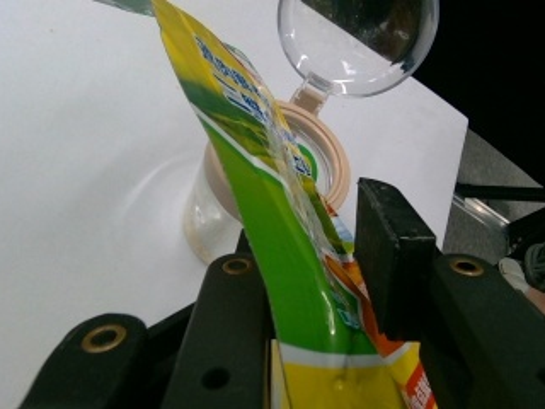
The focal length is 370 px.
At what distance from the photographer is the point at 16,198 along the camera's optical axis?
232 mm

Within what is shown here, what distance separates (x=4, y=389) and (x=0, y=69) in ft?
0.688

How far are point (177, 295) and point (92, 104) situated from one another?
6.12 inches

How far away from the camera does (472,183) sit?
4.689 feet

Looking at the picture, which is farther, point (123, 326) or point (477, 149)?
point (477, 149)

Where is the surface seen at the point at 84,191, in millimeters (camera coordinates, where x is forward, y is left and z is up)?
(247, 123, 8)

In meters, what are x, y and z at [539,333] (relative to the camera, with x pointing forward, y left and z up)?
(0.056, -0.042, -0.020)

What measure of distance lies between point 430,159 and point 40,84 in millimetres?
355

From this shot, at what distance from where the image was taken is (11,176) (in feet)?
0.775

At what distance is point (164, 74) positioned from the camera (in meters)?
0.312

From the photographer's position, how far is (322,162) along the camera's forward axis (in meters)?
0.215

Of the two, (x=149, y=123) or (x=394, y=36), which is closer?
(x=394, y=36)

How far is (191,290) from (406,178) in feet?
0.765

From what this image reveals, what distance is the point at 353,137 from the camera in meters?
0.358

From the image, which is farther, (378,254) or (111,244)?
(111,244)

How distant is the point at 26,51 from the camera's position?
27.7 centimetres

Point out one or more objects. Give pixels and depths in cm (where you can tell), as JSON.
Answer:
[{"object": "pouch", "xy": [271, 212], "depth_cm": 7.2}, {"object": "jar", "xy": [212, 212]}]

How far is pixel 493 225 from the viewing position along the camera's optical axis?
1.384m
